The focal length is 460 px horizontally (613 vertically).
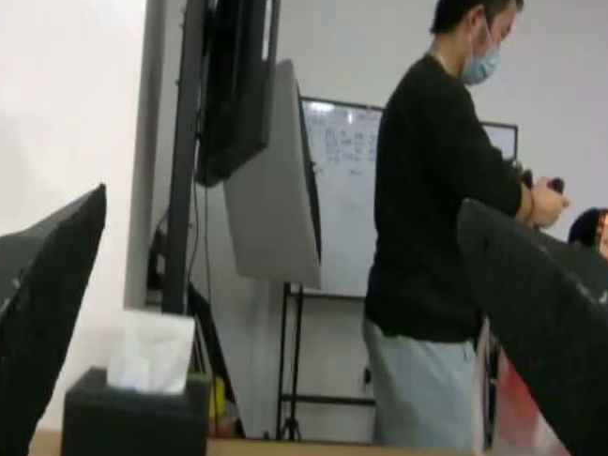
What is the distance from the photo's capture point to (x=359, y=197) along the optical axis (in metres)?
2.912

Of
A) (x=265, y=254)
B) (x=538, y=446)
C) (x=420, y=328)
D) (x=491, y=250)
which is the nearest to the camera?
(x=491, y=250)

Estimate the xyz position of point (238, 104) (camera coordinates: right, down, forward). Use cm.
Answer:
(-12.2, -17.1, 83.1)

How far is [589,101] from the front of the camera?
3464mm

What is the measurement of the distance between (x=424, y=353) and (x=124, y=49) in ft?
3.231

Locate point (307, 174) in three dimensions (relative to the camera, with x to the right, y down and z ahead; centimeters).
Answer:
(0.7, -17.0, 192.3)

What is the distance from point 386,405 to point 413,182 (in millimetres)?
495

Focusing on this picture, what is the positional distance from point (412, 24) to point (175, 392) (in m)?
2.950

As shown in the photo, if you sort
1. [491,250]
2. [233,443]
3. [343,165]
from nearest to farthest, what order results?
[491,250] < [233,443] < [343,165]

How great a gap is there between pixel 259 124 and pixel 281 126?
103.3 cm

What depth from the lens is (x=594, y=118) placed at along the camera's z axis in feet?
11.363

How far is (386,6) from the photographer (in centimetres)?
315.5

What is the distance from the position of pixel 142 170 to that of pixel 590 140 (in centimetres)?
349.6

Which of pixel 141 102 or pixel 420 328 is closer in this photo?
pixel 141 102

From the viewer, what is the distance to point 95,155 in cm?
76.2

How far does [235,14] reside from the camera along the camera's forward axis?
3.093ft

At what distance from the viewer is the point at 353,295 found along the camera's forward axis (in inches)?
116.09

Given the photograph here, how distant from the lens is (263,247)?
213.3 cm

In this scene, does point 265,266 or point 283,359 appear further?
point 283,359

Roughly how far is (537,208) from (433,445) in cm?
57.5

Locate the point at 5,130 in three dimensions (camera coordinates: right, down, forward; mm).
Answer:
(-514, -125, 719)

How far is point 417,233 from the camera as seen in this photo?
4.528ft

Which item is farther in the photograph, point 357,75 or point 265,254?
point 357,75
